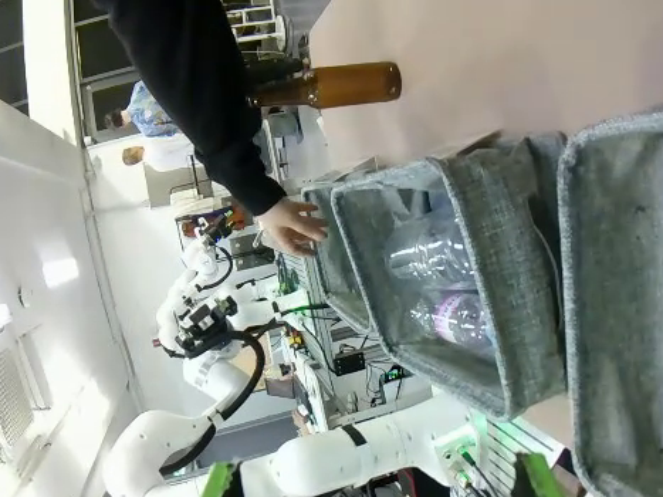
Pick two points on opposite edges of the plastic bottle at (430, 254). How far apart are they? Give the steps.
Actual size ≈ 8.0 cm
Edge pixels: (430, 213), (430, 286)
Size in pixels = 286 - 213 = 73 px
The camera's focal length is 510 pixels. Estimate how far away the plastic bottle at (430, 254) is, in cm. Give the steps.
Distance = focal length × actual size / size in pixels = 510 × 8.0 / 73 = 55.9 cm
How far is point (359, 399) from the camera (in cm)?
248.6
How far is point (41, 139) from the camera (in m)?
4.012
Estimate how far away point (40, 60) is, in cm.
431.9
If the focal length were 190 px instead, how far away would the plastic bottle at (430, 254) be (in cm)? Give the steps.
Distance = focal length × actual size / size in pixels = 190 × 8.0 / 73 = 20.8 cm
